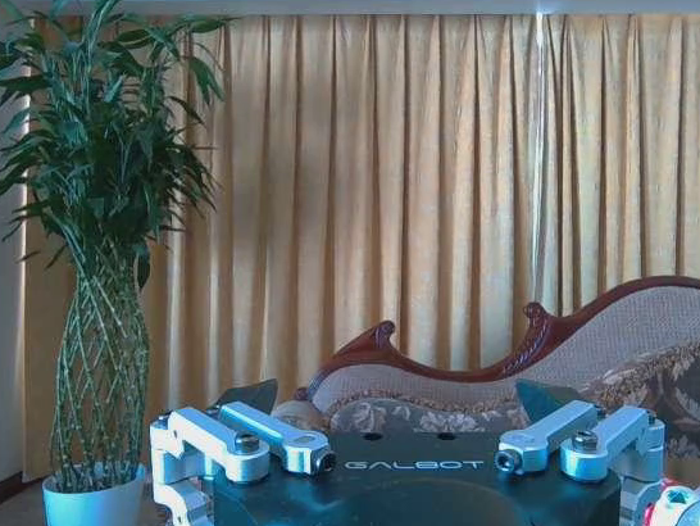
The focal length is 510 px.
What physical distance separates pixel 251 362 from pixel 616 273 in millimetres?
1829

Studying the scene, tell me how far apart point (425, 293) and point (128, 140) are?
1401 mm

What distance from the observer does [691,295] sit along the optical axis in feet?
5.869

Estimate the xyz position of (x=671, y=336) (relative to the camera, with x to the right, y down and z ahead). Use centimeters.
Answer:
(113.9, 26.1, 172.6)

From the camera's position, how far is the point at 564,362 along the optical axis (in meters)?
1.804

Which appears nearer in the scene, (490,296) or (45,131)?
(45,131)

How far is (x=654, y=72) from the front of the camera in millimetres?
2395

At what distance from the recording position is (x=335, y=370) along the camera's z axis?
6.138 feet

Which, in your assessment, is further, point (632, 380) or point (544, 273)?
point (544, 273)

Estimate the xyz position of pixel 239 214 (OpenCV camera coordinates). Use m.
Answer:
(-0.540, -0.234, 2.499)

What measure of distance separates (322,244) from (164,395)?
41.86 inches

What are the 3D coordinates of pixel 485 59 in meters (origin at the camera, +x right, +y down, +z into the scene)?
(0.655, -0.984, 2.424)

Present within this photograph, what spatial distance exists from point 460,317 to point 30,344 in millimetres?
2104

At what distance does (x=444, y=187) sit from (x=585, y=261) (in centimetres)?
76.9

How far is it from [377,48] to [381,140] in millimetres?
456

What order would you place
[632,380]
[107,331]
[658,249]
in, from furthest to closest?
[658,249] > [107,331] > [632,380]

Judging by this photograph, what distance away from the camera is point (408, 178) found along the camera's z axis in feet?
8.012

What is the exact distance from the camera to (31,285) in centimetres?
252.4

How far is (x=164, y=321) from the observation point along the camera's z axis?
2.503 metres

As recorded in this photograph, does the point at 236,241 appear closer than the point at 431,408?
No

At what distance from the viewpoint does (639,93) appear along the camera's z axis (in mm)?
2398

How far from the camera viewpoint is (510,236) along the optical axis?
7.755 feet

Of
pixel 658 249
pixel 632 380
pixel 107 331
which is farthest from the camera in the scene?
pixel 658 249
